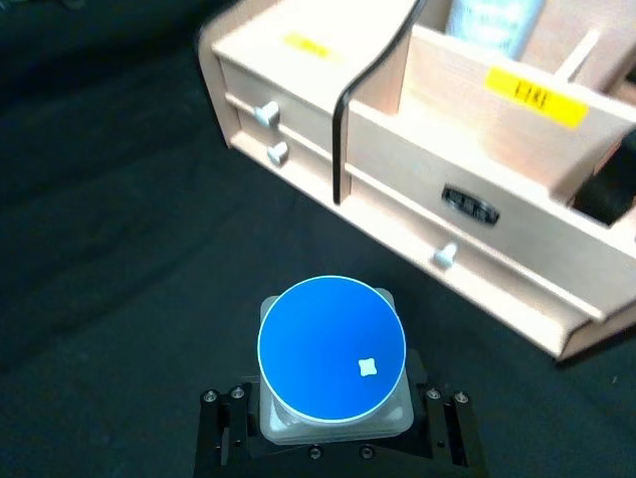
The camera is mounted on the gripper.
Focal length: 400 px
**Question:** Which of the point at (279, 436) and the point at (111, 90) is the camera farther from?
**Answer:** the point at (111, 90)

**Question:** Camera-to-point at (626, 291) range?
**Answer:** Depth: 17.0 centimetres.

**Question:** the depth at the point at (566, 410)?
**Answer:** About 21.0 centimetres from the camera.

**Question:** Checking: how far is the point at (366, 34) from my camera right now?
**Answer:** Close to 25.4 centimetres.

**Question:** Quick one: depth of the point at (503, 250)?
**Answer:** That's 20.5 centimetres.

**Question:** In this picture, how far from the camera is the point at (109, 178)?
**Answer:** Maybe 30.8 centimetres.

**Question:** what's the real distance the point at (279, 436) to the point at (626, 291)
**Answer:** They're about 15.7 centimetres apart.

